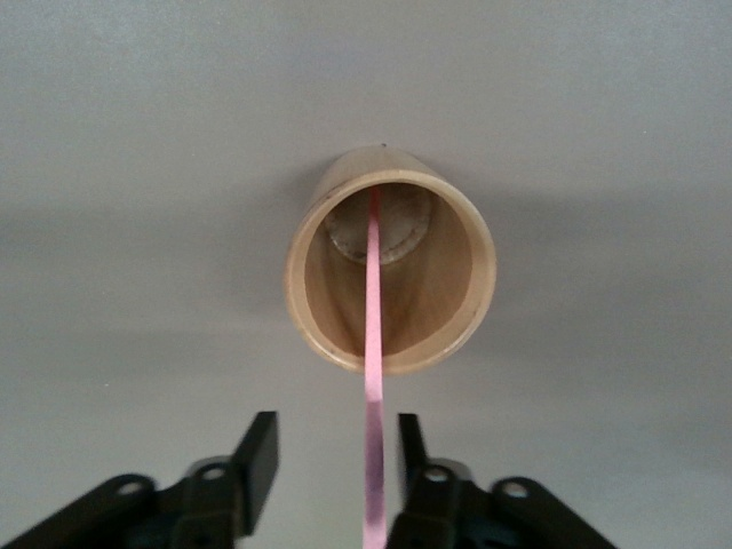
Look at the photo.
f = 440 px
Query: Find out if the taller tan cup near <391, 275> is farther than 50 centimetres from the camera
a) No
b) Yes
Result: a
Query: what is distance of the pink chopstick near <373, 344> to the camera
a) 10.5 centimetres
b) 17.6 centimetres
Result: b
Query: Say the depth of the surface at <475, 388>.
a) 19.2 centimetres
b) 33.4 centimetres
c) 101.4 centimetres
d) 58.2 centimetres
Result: b
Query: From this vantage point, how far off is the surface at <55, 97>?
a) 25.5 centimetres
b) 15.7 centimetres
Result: a
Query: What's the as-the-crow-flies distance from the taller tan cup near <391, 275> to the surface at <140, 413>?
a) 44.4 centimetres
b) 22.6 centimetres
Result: b
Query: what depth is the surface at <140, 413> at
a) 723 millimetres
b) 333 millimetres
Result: b
